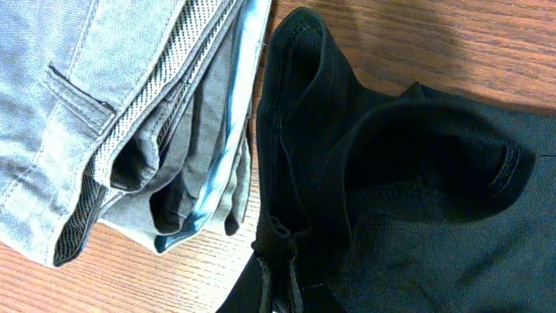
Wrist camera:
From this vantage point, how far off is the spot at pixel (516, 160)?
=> 6.4 inches.
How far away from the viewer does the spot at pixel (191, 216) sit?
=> 6.6 inches.
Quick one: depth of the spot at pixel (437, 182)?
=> 6.7 inches.
